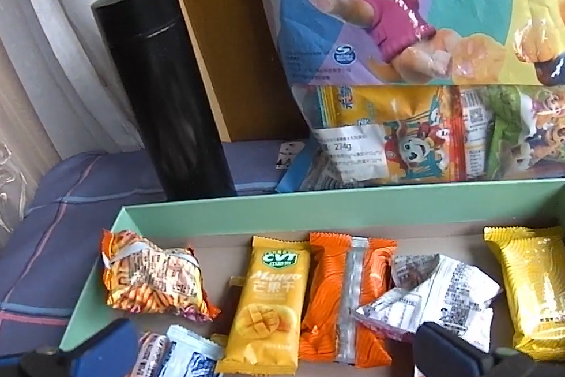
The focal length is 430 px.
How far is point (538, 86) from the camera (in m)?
0.275
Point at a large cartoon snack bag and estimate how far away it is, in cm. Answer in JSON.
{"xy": [449, 13], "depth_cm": 26.6}
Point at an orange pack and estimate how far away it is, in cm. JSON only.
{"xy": [345, 295], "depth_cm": 28.8}
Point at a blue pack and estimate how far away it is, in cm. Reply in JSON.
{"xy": [185, 372], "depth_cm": 26.9}
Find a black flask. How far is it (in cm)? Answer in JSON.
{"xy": [166, 93], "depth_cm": 30.8}
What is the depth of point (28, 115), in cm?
51.2
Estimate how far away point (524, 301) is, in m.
0.249
